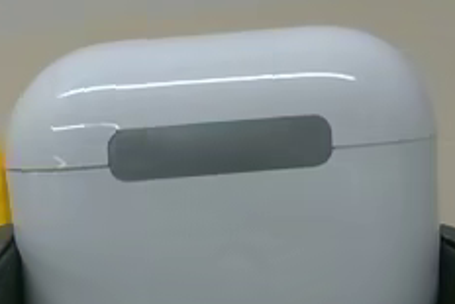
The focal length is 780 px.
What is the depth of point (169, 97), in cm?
8.2
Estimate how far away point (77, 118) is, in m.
0.082
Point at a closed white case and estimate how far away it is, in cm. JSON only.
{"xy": [220, 218], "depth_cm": 8.3}
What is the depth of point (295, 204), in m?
0.082
